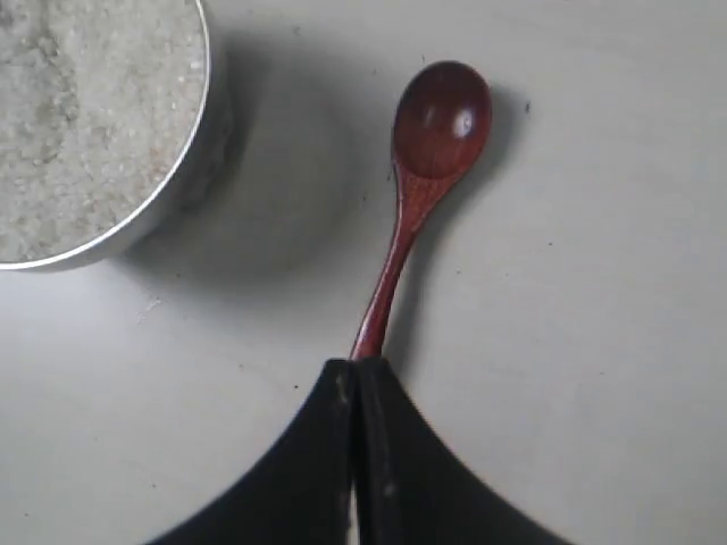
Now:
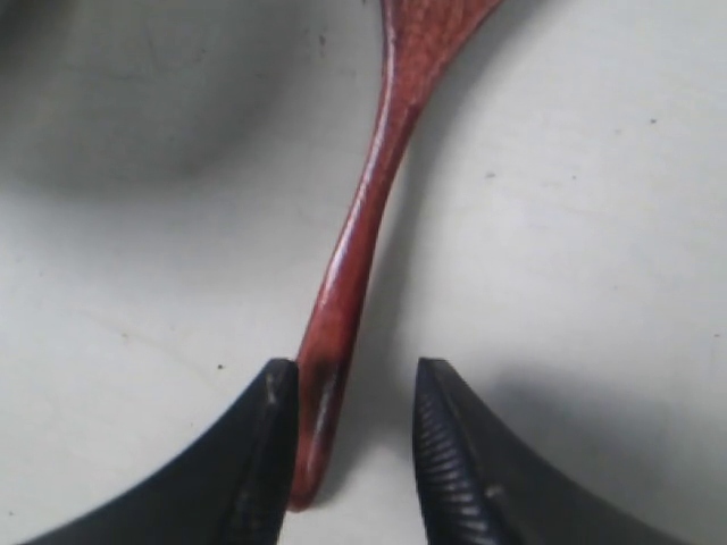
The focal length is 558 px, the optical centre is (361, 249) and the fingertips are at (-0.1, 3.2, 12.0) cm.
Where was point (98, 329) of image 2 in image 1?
[227, 362]
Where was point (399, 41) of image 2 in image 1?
[404, 200]
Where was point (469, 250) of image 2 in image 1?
[446, 317]
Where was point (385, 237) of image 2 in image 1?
[397, 309]
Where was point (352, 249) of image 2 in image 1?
[377, 310]
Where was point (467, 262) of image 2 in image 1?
[445, 325]
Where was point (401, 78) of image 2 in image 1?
[406, 218]
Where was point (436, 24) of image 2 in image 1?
[423, 192]
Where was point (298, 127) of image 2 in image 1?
[349, 244]
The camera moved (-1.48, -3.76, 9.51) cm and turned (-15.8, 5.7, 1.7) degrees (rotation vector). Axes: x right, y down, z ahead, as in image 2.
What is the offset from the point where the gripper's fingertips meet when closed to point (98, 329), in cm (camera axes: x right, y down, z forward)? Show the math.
Match in image 1: (227, 362)
Lens distortion: small
Without the rotation = (227, 362) rotated by (15.8, -5.7, -1.7) degrees = (171, 212)
Disparity in y = 212 − 329 = -117 px
Pixels from centre = 212 − 249 = -37 px
Depth = (focal length × move down − pixels from centre × move ahead) / disparity = (558 × (-3.76) − (-37) × 9.51) / (-117) = (-2098.08 − (-351.87)) / (-117) = -1746.21 / (-117) = 14.9 cm
Right of the camera = (x − centre x) × depth / focal length = (98 − 361) × 14.9 / 558 = -7.0 cm
Down from the camera = (y − centre y) × depth / focal length = (329 − 249) × 14.9 / 558 = 2.1 cm
From the fingertips = (right, down, depth) − fingertips = (-7.0, 2.1, 14.9) − (-0.1, 3.2, 12.0) = (-6.9, -1.1, 2.9) cm
Is that point where the fingertips would close? no
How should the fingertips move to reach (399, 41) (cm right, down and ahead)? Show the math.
Match in image 1: (404, 200)
Lens distortion: small
Without the rotation = (404, 200) rotated by (15.8, -5.7, -1.7) degrees = (345, 37)
Disparity in x = 345 − 399 = -54 px
Pixels from centre = 345 − 361 = -16 px
Depth = (focal length × move right − pixels from centre × move ahead) / disparity = (558 × (-1.48) − (-16) × 9.51) / (-54) = (-825.84 − (-152.16)) / (-54) = -673.68 / (-54) = 12.5 cm
Right of the camera = (x − centre x) × depth / focal length = (399 − 361) × 12.5 / 558 = 0.9 cm
Down from the camera = (y − centre y) × depth / focal length = (41 − 249) × 12.5 / 558 = -4.7 cm
From the fingertips = (right, down, depth) − fingertips = (0.9, -4.7, 12.5) − (-0.1, 3.2, 12.0) = (1.0, -7.9, 0.5) cm
Is that point where the fingertips would close? no
